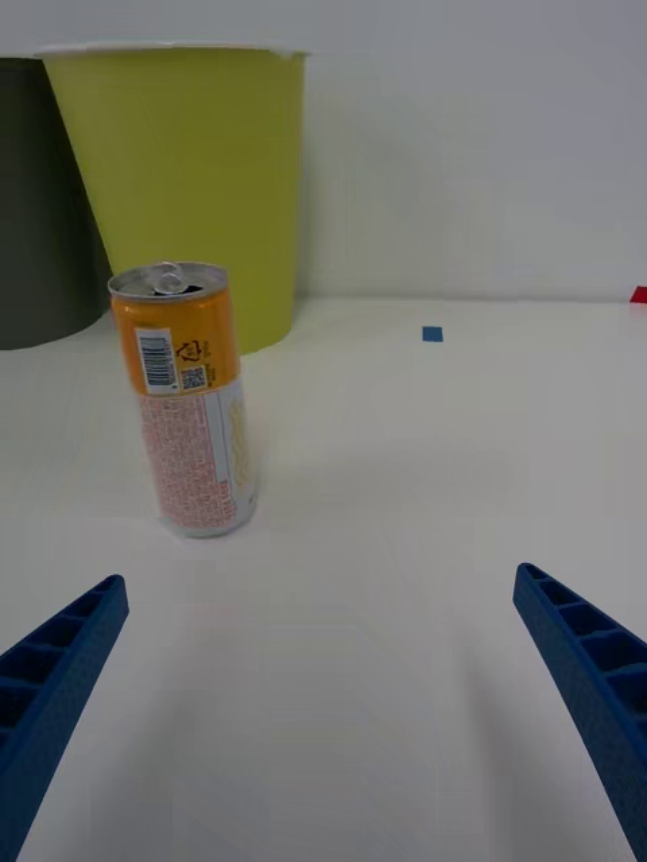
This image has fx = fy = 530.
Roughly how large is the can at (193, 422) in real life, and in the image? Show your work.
Real size ≈ 14.0 cm
Edges: (164, 263), (215, 536)
Apparent size = √((215 - 164)² + (536 - 263)²) = 278 px
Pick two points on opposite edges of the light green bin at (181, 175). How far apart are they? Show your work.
Real size ≈ 17.6 cm
Edges: (87, 196), (300, 203)
Apparent size = √((300 - 87)² + (203 - 196)²) = 213 px
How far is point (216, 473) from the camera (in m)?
0.258
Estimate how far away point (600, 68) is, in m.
0.472
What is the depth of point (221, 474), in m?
0.260
